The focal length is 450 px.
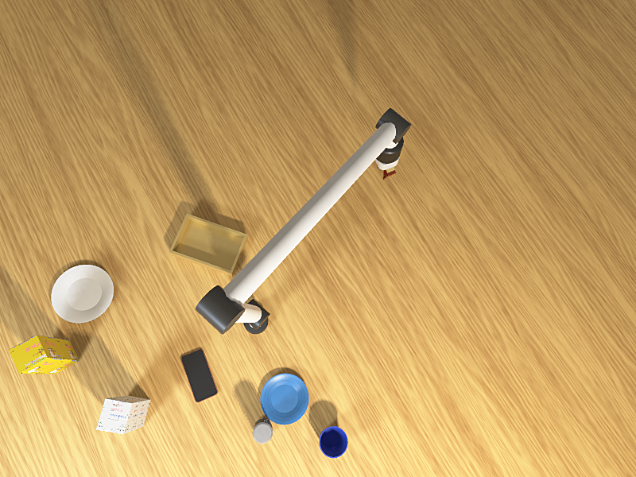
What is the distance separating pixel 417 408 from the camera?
1.371m

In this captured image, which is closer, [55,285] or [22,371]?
[22,371]

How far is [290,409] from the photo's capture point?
52.20 inches

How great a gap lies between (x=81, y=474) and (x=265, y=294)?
2.273 ft

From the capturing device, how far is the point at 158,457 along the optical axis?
4.115ft

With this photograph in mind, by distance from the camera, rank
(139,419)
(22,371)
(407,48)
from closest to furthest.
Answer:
(22,371), (139,419), (407,48)

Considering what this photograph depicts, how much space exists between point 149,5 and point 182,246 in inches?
37.74

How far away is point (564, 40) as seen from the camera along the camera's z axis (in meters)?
1.868

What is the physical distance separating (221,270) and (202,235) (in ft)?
0.469

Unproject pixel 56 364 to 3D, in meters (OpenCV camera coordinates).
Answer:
(-0.701, 0.337, 1.204)

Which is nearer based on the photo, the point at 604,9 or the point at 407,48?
the point at 407,48

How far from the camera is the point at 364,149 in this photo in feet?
3.201

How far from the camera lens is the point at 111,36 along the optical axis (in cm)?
163.2

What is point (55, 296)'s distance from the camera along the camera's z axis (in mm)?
1336

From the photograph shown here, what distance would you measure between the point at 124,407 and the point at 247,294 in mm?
583

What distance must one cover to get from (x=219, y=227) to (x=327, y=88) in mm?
673

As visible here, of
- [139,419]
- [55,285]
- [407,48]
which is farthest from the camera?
[407,48]

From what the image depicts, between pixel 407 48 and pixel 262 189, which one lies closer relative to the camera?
pixel 262 189

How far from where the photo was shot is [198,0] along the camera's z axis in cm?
172.2

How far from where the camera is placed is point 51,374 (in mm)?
1260

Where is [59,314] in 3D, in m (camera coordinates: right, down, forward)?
(-0.759, 0.223, 1.320)

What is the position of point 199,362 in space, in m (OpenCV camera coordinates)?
(-0.352, 0.366, 1.332)

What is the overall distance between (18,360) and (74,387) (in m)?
0.221
